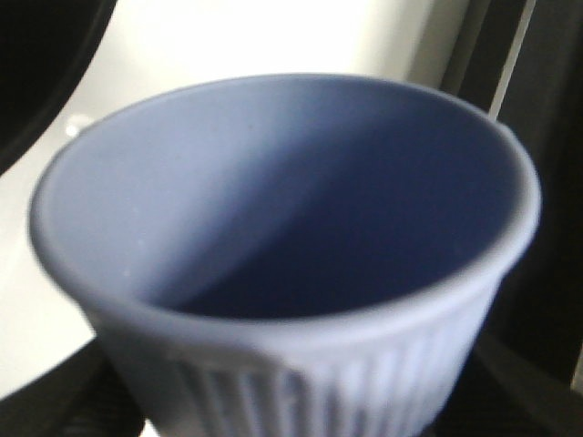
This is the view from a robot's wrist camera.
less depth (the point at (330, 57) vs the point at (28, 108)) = point at (28, 108)
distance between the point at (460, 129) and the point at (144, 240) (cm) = 7
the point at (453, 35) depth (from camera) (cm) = 38
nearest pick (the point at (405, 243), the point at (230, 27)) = point at (405, 243)
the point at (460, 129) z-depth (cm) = 9
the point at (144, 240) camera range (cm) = 10
